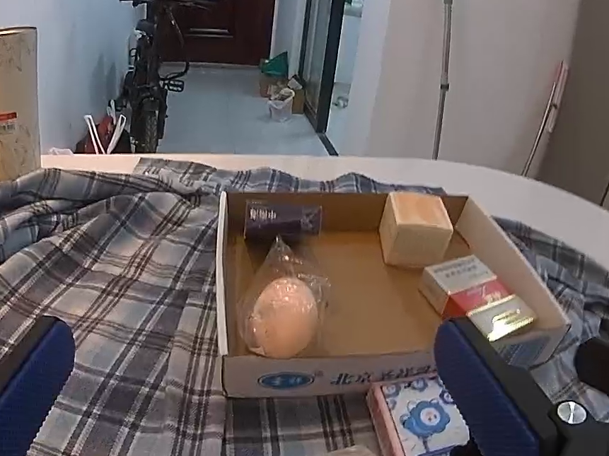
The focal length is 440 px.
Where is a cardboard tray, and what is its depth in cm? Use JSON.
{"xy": [504, 243], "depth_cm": 31.9}
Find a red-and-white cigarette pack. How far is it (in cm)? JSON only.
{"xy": [479, 297], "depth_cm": 28.3}
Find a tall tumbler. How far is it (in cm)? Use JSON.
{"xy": [6, 102], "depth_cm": 37.5}
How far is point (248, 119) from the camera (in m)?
2.818
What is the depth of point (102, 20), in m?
2.235
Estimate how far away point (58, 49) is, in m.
1.581
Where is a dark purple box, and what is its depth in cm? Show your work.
Pixel: (281, 220)
Edge pixels: (245, 222), (321, 224)
Size in the image = √((321 − 245)² + (224 − 222)²) = 76 px
Real size ≈ 5.0 cm
Depth = focal length × real size / size in the image = 440 × 5.0 / 76 = 28.9 cm
